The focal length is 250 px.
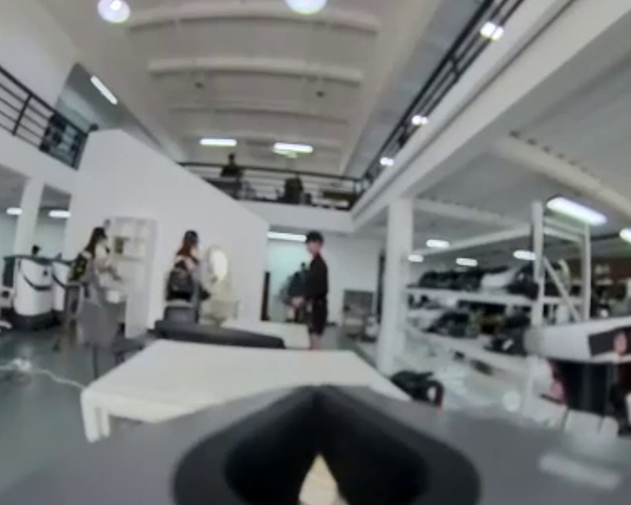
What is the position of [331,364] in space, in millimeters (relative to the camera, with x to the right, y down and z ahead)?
(30, 209, 443)

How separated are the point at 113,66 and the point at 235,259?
17.233 ft

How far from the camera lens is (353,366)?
436mm

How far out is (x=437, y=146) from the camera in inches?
87.73

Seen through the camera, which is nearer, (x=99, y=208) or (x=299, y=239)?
(x=99, y=208)

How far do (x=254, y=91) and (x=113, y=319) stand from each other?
657.6cm

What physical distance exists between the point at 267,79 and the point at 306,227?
3961mm

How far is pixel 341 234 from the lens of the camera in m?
5.800

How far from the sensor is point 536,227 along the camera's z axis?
1.183 meters

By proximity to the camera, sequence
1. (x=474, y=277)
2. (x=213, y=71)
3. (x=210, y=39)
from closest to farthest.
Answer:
(x=474, y=277) → (x=210, y=39) → (x=213, y=71)

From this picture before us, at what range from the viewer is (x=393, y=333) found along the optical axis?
3.048 m

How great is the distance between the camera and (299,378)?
1.185 feet

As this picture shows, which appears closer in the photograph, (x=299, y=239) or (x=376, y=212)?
(x=376, y=212)

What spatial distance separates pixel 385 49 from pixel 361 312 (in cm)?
594.3

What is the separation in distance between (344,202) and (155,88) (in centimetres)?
608.0

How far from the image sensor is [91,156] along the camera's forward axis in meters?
3.677

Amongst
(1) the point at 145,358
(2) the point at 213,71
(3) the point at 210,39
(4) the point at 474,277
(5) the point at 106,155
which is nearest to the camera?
(1) the point at 145,358

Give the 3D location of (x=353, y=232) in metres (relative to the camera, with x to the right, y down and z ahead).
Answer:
(0.845, -0.453, 5.597)

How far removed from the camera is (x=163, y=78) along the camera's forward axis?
209.50 inches

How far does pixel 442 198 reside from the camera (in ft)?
12.475

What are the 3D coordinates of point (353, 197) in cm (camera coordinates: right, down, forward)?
(87.2, -128.6, 574.0)

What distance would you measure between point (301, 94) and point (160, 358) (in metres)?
7.317

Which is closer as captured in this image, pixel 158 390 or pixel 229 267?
pixel 158 390
